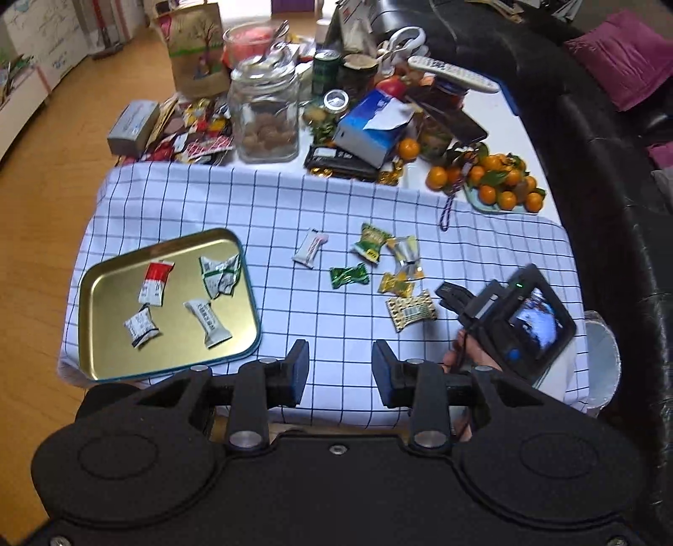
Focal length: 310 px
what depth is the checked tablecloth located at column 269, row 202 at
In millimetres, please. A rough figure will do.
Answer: ~511 mm
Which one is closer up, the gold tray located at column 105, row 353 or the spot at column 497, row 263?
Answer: the gold tray located at column 105, row 353
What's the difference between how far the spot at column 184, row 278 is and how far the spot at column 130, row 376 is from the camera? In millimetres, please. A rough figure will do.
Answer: ~97 mm
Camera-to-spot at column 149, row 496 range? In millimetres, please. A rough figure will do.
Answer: ~37 mm
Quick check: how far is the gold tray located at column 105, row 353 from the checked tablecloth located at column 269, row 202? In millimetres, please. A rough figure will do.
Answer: ~377 mm
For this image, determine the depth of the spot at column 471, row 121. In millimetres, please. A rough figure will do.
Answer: ~494 mm
